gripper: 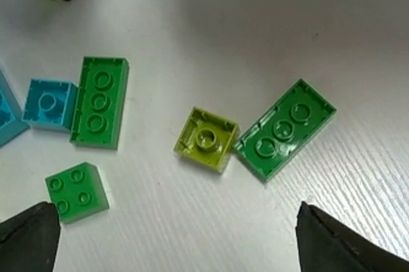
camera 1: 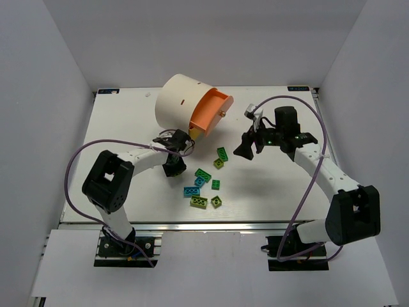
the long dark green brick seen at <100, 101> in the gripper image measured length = 3 in
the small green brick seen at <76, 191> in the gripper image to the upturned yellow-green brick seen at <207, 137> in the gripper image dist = 4 in
